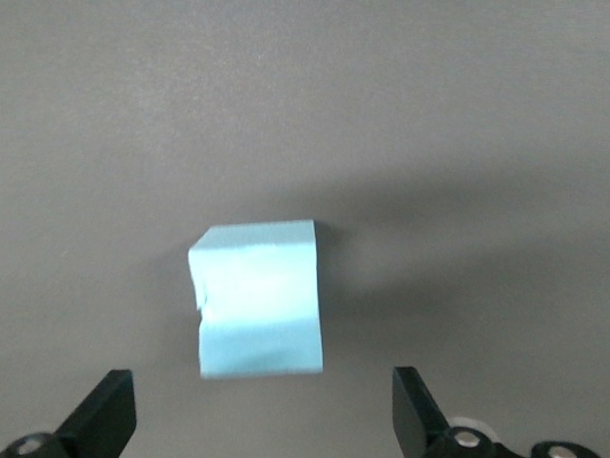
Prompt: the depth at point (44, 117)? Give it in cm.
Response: 23.3 cm

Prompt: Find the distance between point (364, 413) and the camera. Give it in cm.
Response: 26.7 cm

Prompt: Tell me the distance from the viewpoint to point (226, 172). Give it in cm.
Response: 24.0 cm

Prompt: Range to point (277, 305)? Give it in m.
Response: 0.197 m

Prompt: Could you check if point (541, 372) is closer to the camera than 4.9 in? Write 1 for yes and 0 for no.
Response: 0

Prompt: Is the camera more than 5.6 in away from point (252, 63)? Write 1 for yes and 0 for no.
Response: 1

